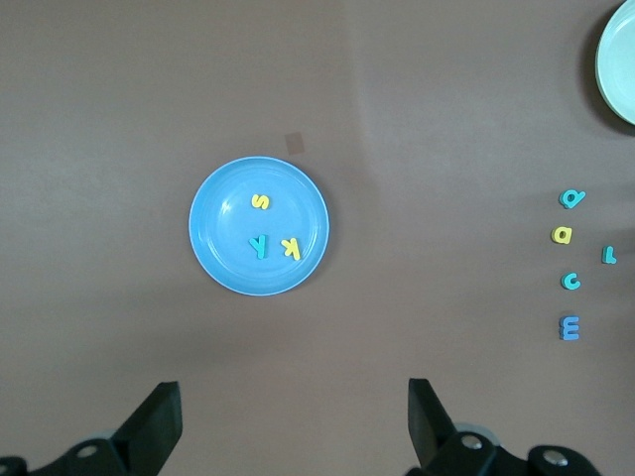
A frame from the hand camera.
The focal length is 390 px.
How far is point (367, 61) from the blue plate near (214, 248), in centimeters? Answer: 34.7 cm
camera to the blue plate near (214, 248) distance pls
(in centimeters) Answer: 56.3 cm
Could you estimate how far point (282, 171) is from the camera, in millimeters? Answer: 550 mm
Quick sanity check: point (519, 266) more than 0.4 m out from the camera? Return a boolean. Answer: True
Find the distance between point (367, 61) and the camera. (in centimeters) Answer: 54.6 cm
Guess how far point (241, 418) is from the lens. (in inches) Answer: 23.5 in
